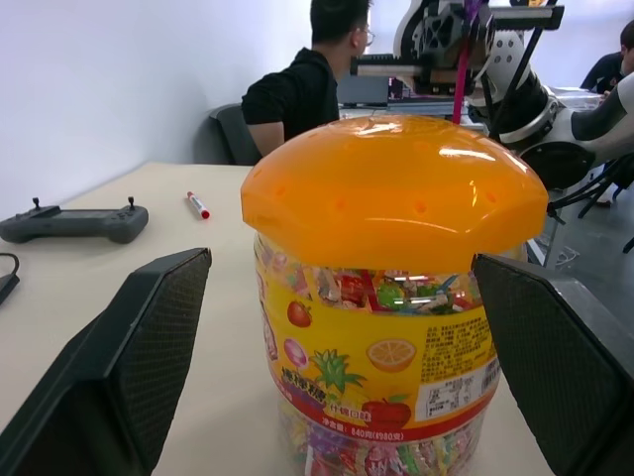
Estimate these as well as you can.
- Work out which of the spot at pixel (x=364, y=352) and the spot at pixel (x=502, y=97) is closer to the camera. Reply in plain English.
- Of the spot at pixel (x=364, y=352) and the spot at pixel (x=502, y=97), nearest the camera position is the spot at pixel (x=364, y=352).
- I need to know if the domed orange lid located at (x=390, y=187) is closer than 7 centimetres to the camera.
- No
- Can you tell how far the spot at pixel (x=480, y=398) is from the camera? Reply in plain English.
- The z-distance from the camera to the spot at pixel (x=480, y=398) is 17.0 centimetres.
- At what distance from the camera does the spot at pixel (x=461, y=206) appear? Reply in plain English.
- The range from the camera to the spot at pixel (x=461, y=206) is 12.2 centimetres.
- Guess how far the spot at pixel (x=160, y=293) is from the lens. Reply in plain English.
- Judging by eye, the spot at pixel (x=160, y=293) is 7.0 centimetres from the camera.
- Not the pixel distance, the real one: how far is the domed orange lid located at (x=390, y=187) from the spot at pixel (x=160, y=293)? Reply in plain English.
- Between the domed orange lid located at (x=390, y=187) and the spot at pixel (x=160, y=293), the distance is 8.1 centimetres.
